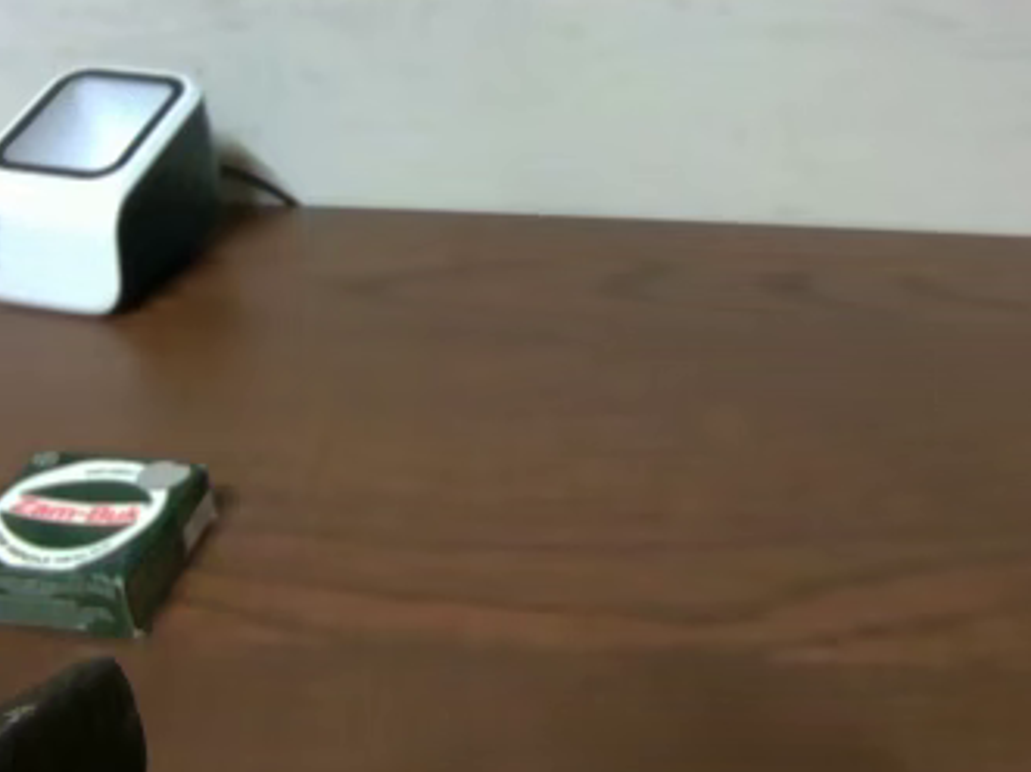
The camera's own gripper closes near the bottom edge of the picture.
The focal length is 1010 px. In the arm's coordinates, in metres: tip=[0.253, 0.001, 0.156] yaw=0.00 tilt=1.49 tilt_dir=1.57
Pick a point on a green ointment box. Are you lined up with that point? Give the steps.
Green ointment box: at (66, 561)
Where the gripper would land if lowered vertically: below the picture
Gap right in the picture ≈ -0.171 m
Gap up in the picture ≈ 0.176 m
Picture right, in the arm's axes = (cos(yaw), sin(yaw)) = (cos(0.00), sin(0.00)) = (1.000, 0.000)
Picture up, in the arm's axes = (-sin(yaw), cos(yaw)) = (0.000, 1.000)
Move = gap right × picture right + gap up × picture up = -0.171 × (1.000, 0.000) + 0.176 × (0.000, 1.000) = (-0.171, 0.176) m
Goal = tip + move = (0.253, 0.001) + (-0.171, 0.176) = (0.082, 0.177) m
Length of the move = √((-0.171)² + 0.176²) = 0.245 m
Lined up (within 0.02 m)? 0.245 ≥ 0.02, so no
